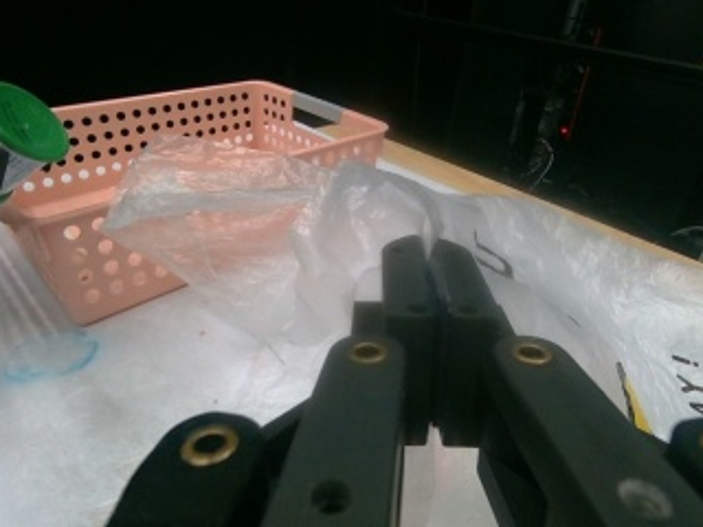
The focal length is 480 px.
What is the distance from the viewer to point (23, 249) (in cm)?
35.3

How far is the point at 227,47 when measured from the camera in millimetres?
1069

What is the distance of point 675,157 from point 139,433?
1752 millimetres

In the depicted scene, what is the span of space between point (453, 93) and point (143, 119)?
1255mm

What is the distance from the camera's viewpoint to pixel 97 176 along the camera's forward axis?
0.467 metres

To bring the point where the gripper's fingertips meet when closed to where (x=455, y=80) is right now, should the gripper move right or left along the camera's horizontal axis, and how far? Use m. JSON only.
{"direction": "right", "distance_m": 0.321}

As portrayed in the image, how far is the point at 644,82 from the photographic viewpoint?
153.3cm

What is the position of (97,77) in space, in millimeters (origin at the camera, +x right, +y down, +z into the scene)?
(-472, -348, 921)

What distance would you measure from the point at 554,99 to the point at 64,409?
1.942 meters

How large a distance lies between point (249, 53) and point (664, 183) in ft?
4.503

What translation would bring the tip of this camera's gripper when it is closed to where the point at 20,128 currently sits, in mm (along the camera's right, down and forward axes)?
(-162, -66, 108)

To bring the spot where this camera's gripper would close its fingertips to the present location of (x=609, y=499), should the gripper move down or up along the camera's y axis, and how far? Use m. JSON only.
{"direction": "down", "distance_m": 0.017}

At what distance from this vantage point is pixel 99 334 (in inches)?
12.25

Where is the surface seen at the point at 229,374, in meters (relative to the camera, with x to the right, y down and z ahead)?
(-0.070, 0.065, 0.283)

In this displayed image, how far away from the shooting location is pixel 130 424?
253 mm

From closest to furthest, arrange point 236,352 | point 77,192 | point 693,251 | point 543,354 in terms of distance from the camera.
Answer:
point 543,354 → point 236,352 → point 77,192 → point 693,251

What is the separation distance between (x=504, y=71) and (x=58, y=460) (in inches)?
63.72

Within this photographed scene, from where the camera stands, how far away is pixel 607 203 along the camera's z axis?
174.5 cm

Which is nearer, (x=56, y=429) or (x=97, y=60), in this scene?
(x=56, y=429)

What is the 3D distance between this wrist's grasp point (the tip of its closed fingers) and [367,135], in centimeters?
32.0

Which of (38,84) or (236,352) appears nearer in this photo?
(236,352)

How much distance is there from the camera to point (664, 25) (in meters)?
1.521

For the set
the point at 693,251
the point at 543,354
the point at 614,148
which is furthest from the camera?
the point at 614,148

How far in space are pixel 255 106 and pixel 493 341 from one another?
52.9cm

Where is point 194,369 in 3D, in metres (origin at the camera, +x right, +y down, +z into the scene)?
(-0.091, 0.062, 0.286)

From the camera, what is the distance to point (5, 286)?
13.86 inches

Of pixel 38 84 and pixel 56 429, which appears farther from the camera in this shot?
pixel 38 84
